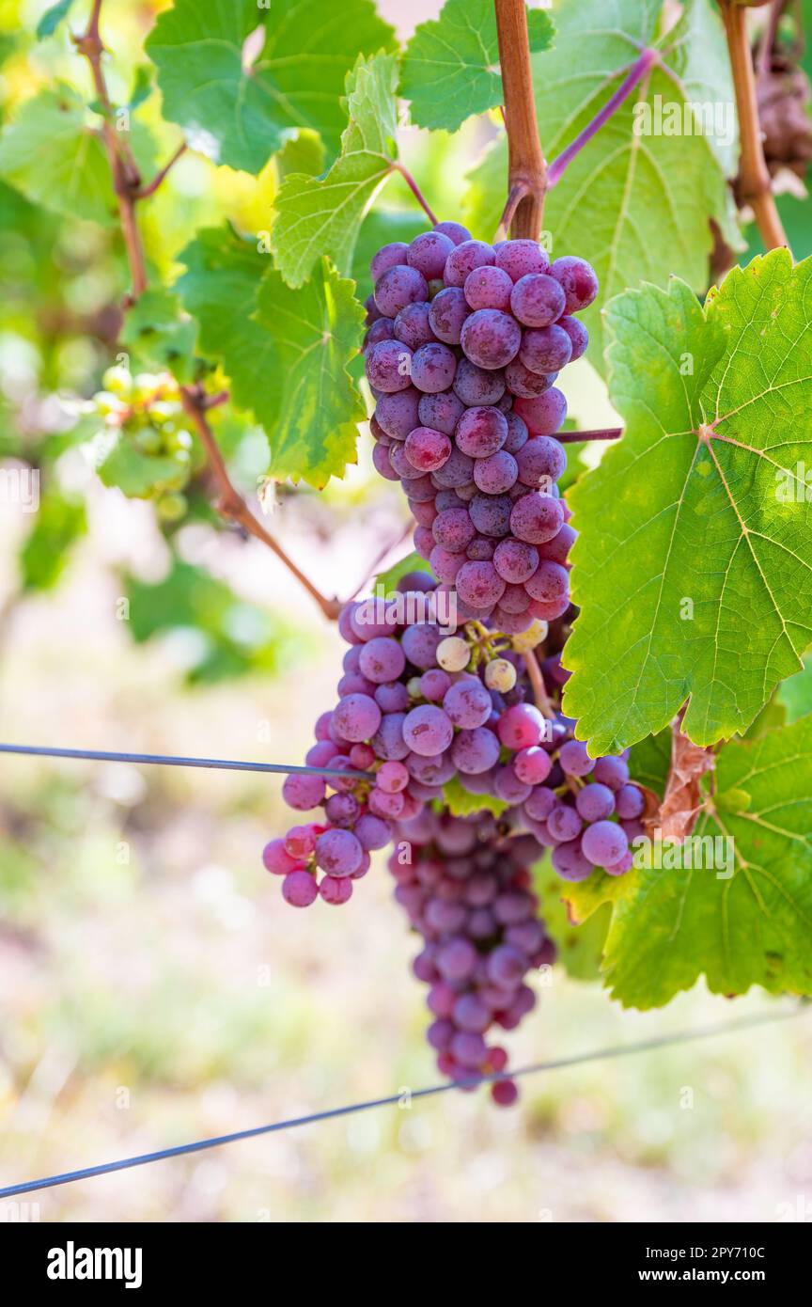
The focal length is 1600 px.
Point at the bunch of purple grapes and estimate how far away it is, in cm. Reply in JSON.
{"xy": [478, 411], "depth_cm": 38.9}
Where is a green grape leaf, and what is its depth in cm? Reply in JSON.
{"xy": [279, 351], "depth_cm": 49.7}
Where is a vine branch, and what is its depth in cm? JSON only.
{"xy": [235, 498], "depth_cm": 54.5}
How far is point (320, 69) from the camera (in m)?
0.517
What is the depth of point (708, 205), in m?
0.536
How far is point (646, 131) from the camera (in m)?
0.527
